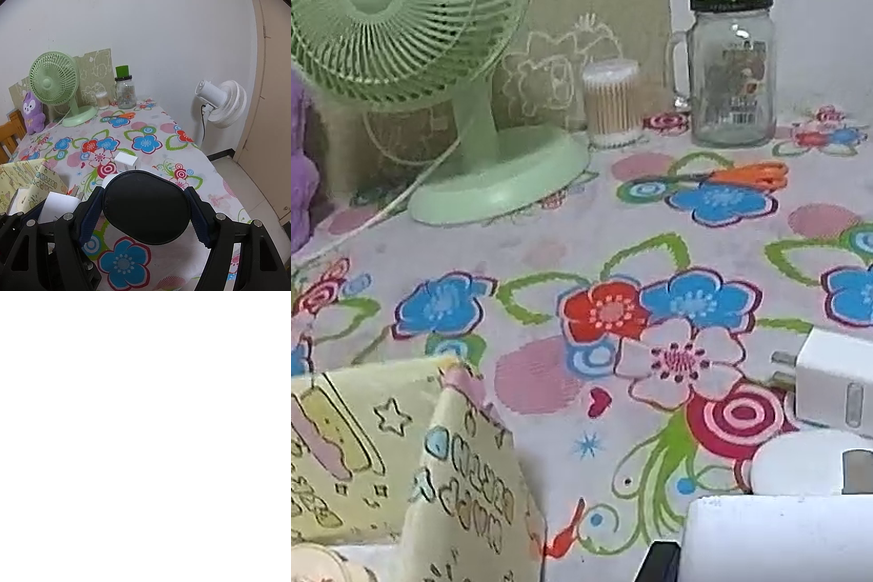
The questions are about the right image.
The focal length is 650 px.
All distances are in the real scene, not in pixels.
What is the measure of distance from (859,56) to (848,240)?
15.07 inches

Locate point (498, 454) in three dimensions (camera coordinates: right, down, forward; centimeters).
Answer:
(-3.1, 5.5, 22.2)

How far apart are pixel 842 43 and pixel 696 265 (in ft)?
1.387

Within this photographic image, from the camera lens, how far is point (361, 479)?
23.9cm

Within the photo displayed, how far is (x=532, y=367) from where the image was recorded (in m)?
0.358

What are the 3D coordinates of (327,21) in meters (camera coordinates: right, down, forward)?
(-0.199, -0.194, 0.419)

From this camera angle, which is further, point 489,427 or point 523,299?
point 523,299

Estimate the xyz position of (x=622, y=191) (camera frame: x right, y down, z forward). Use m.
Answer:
(0.030, -0.080, 0.529)

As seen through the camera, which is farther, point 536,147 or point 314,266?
point 536,147

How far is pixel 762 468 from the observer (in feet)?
0.801

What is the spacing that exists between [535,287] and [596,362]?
0.313ft

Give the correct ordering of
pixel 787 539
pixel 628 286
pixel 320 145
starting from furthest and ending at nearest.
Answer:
pixel 320 145 → pixel 628 286 → pixel 787 539

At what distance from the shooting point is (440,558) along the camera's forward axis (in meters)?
0.158

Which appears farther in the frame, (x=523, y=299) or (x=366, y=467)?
(x=523, y=299)

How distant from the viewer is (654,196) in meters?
0.513

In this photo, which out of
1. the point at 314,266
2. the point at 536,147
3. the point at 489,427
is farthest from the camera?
the point at 536,147

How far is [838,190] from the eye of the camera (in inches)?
18.53

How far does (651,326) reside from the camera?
0.367 m

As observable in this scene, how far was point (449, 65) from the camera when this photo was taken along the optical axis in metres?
0.456

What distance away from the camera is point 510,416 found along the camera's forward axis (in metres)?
0.330

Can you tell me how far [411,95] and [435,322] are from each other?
0.585 feet

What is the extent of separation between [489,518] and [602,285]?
0.758 feet

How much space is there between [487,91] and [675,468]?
1.312 feet
